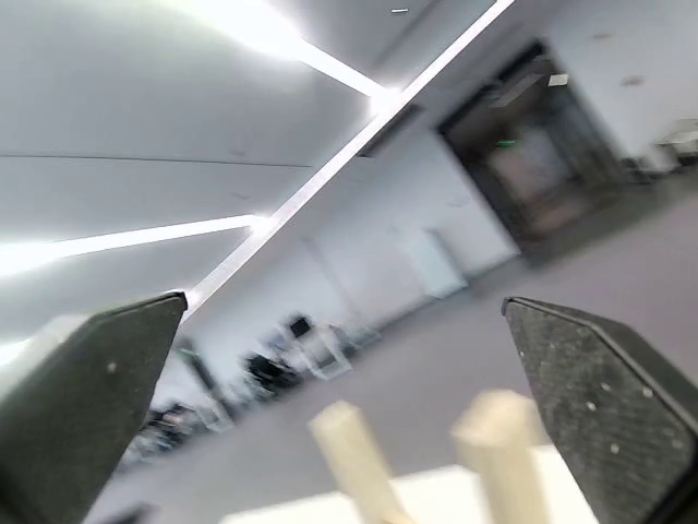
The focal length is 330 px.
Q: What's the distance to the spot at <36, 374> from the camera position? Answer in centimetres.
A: 5 cm.
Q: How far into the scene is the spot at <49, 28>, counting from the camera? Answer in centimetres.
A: Somewhere near 136 cm.
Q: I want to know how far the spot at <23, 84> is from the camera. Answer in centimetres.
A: The spot at <23, 84> sits about 149 cm away.
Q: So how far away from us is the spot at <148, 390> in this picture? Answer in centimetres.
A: 8 cm from the camera.
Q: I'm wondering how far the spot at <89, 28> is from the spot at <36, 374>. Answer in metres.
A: About 2.13 m apart.
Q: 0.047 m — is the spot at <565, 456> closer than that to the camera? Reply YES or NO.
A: NO
